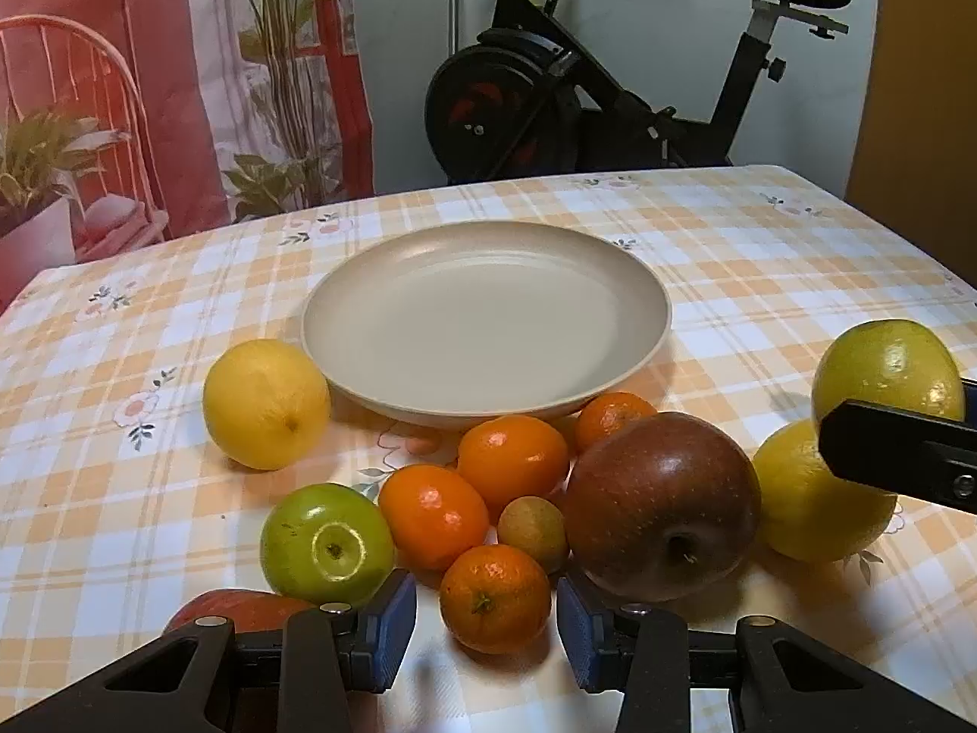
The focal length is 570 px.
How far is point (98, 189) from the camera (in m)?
0.526
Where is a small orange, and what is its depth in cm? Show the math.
Pixel: (496, 598)
Opposite edges: (455, 639), (534, 560)
Size in pixels = √((534 - 455)² + (639 - 560)²) = 112 px
Actual size ≈ 3.5 cm
Distance = focal length × actual size / size in pixels = 570 × 3.5 / 112 = 17.8 cm
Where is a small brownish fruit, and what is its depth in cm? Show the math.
Pixel: (533, 532)
Opposite edges: (504, 509), (567, 551)
Size in pixels = √((567 - 504)² + (551 - 509)²) = 76 px
Actual size ≈ 2.6 cm
Distance = focal length × actual size / size in pixels = 570 × 2.6 / 76 = 19.5 cm
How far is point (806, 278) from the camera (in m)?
0.354
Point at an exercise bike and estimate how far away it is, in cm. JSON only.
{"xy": [571, 104], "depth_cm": 115.4}
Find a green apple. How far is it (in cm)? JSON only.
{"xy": [325, 543], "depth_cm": 16.9}
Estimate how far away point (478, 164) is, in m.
1.392
